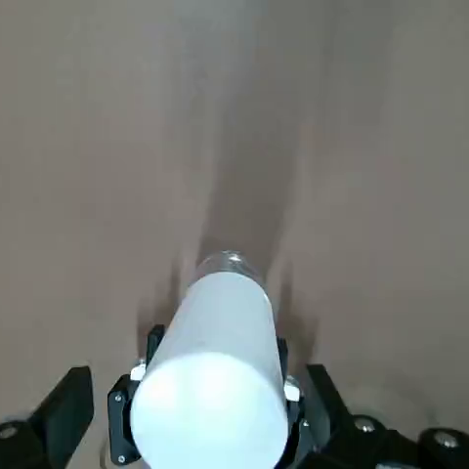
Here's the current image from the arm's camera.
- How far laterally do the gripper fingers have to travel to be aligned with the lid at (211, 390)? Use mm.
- 5 millimetres right
